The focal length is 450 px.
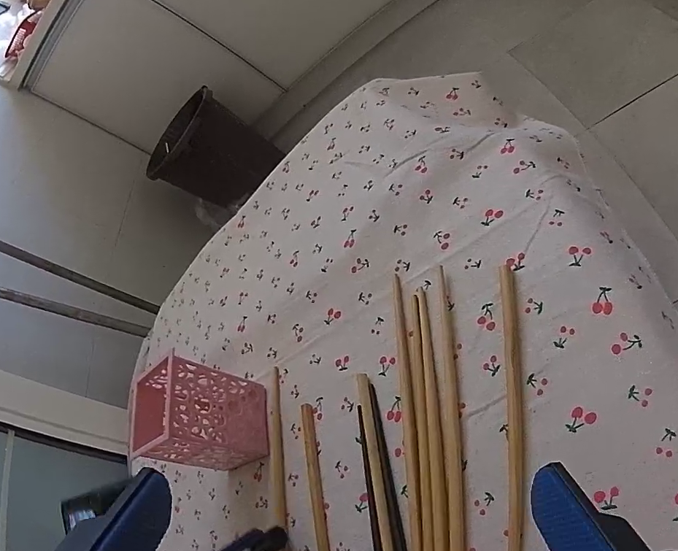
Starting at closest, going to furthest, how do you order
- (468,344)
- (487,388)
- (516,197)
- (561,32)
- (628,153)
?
(487,388)
(468,344)
(516,197)
(628,153)
(561,32)

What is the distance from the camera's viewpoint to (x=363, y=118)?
0.466m

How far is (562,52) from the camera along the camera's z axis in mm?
670

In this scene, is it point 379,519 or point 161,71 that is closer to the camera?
point 379,519

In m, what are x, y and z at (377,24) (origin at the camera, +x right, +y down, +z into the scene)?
(0.096, -0.678, 1.067)

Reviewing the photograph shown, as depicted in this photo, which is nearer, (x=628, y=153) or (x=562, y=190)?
(x=562, y=190)

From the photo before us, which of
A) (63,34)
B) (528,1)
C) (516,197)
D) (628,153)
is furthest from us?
(63,34)

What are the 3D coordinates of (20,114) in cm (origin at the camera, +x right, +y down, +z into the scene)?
(-83.3, -46.6, 91.8)

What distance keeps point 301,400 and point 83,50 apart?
1123mm

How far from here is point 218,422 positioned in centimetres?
34.0

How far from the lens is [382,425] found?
0.958 feet

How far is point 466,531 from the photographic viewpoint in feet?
0.710

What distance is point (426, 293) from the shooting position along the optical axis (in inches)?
12.40

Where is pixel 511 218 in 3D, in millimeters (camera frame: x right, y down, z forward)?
(116, -42, 291)

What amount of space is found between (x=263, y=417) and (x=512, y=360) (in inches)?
9.09

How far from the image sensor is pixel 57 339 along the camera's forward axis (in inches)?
28.40

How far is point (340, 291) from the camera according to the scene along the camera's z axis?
374 mm

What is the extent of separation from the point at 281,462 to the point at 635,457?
270 millimetres

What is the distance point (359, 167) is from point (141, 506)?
1.251ft

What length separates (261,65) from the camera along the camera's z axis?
110.6 centimetres

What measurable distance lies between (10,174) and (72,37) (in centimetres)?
39.7

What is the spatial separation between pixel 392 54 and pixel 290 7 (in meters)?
0.285
